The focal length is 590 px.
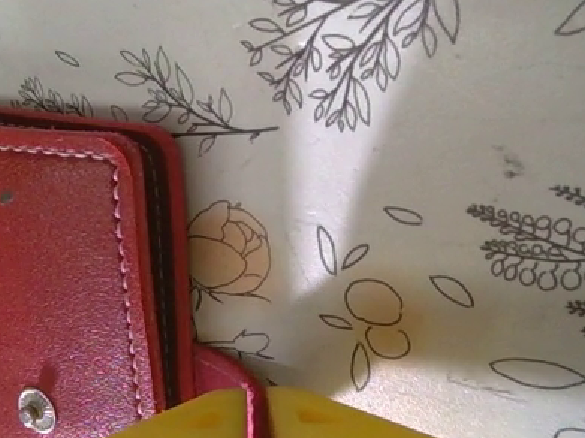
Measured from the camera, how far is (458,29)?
0.069 meters

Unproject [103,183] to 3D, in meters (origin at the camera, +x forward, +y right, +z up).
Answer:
(0.083, -0.027, 0.005)

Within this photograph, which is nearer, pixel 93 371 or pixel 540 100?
pixel 540 100

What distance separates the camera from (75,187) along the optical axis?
8.5 centimetres

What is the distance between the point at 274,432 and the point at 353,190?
3.4 centimetres

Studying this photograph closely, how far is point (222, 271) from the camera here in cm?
9.9

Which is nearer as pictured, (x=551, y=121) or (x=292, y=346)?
(x=551, y=121)

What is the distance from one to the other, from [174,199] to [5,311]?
0.040 m

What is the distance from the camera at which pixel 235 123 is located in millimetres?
88

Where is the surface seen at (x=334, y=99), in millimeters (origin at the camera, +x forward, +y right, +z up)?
(79, 6, 16)

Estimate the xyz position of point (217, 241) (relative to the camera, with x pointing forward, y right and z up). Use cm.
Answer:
(9.8, -1.3, -0.4)

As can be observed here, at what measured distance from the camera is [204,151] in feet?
0.303

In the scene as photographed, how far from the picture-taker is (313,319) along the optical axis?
9.4 centimetres

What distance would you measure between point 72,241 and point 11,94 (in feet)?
0.131

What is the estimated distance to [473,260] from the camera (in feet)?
0.258

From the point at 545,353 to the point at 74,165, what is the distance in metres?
0.070

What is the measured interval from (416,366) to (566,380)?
0.065 feet

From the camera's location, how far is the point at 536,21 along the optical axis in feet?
0.215

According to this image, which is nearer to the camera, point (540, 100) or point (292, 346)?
point (540, 100)

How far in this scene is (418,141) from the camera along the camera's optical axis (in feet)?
0.251
